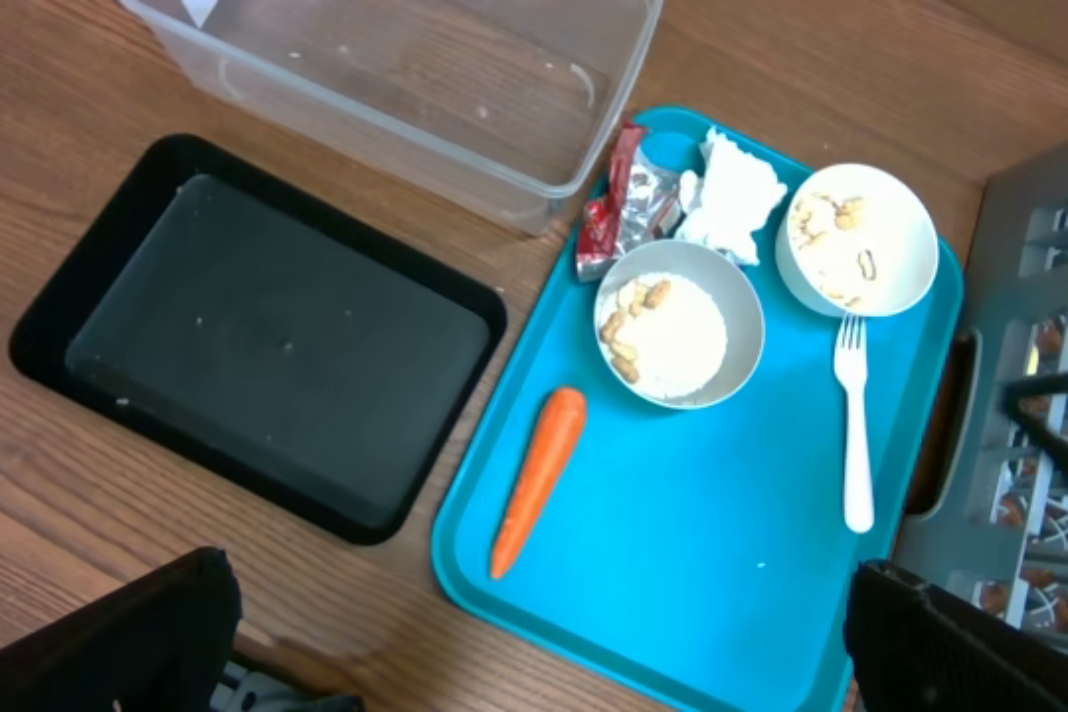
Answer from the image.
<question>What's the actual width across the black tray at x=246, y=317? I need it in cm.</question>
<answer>27.4 centimeters</answer>
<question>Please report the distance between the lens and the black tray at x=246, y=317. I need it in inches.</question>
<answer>17.6 inches</answer>
